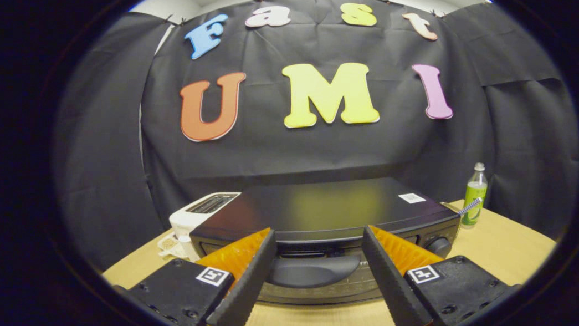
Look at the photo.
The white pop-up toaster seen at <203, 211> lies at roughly thirty-two centimetres from the camera.
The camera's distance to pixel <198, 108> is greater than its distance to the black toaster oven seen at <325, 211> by forty-four centimetres.
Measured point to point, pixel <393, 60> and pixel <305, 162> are sixty-seven centimetres apart.
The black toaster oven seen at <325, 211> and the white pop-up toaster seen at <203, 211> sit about twenty-four centimetres from each other.
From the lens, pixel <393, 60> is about fifty-nine centimetres away.
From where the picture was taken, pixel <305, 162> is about sixty centimetres away.
